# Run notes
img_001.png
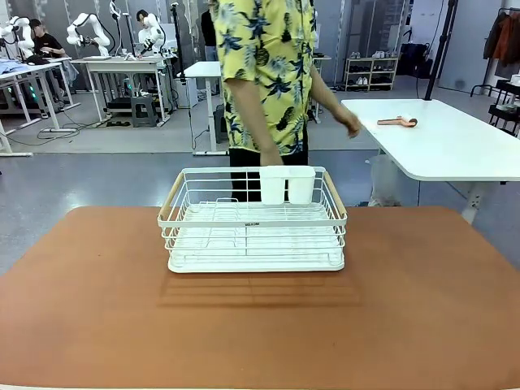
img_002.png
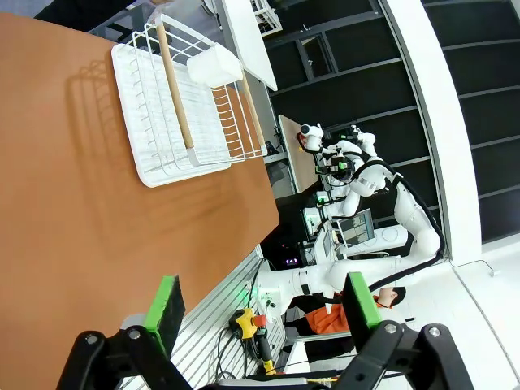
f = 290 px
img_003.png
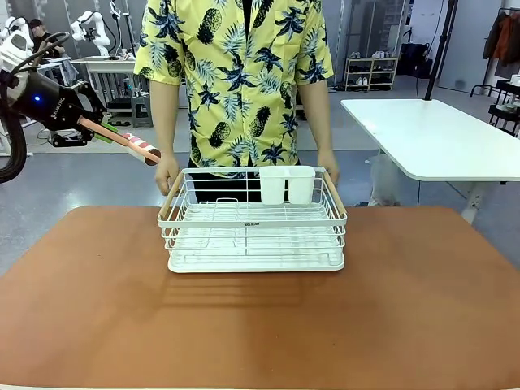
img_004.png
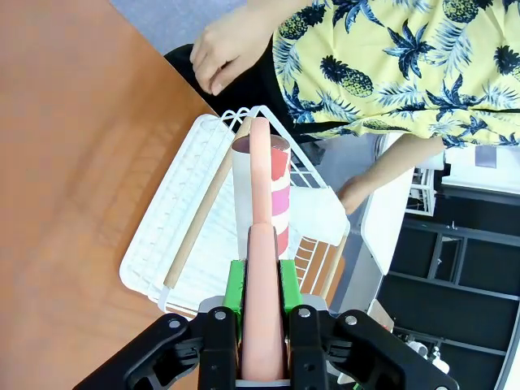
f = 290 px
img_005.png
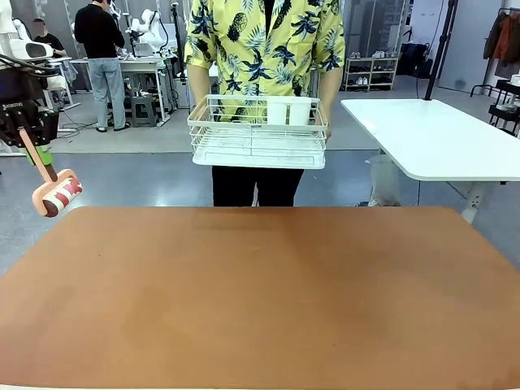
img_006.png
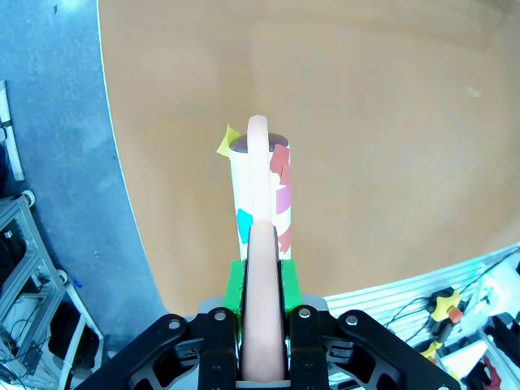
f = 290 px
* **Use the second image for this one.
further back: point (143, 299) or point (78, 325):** point (143, 299)
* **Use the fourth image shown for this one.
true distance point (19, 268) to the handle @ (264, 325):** 0.36 metres
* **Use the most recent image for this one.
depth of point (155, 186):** 0.40 metres
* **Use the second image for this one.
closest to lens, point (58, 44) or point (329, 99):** point (58, 44)
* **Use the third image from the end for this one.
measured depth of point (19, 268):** 0.28 metres
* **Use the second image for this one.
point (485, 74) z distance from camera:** 3.32 metres
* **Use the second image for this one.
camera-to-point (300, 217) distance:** 2.14 metres
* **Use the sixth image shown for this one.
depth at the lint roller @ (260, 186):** 0.15 metres
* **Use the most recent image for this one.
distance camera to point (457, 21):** 0.34 metres
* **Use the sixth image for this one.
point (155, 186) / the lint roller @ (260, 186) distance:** 0.29 metres
